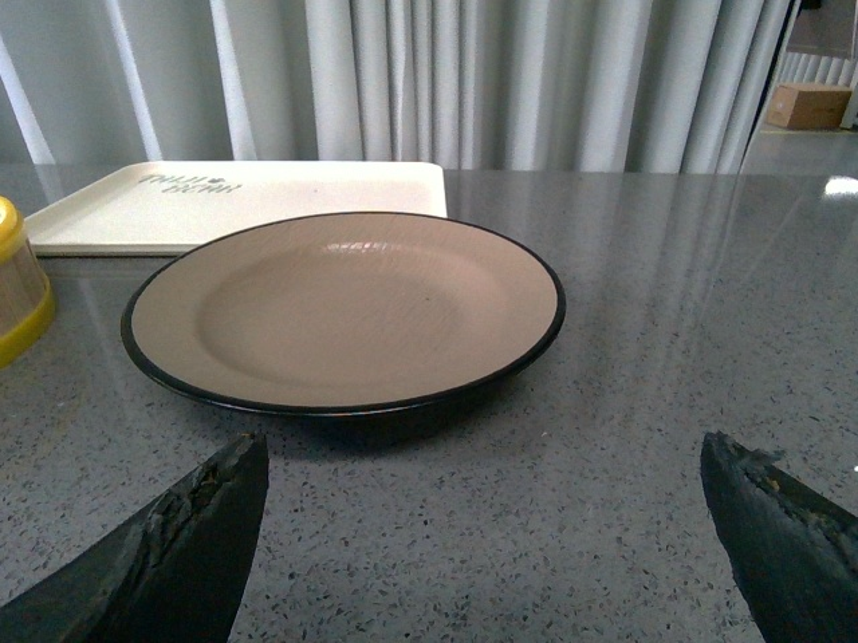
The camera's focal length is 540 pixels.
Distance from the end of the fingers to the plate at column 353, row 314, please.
approx 225 millimeters
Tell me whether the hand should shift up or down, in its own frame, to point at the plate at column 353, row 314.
down
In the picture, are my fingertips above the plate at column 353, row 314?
no
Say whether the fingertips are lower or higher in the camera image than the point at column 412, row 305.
lower
